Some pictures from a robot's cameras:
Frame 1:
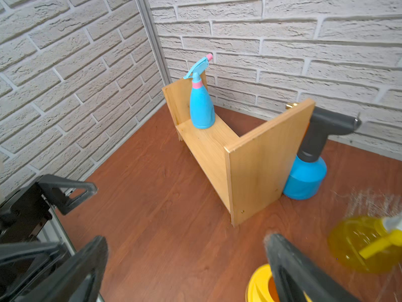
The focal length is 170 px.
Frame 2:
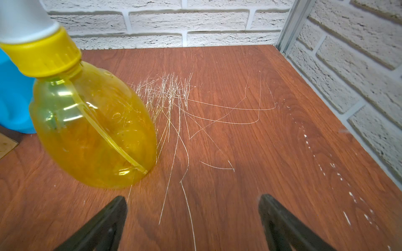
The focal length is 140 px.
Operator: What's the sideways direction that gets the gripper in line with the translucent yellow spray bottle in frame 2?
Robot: Left.
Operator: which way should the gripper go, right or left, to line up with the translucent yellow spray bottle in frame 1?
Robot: Right.
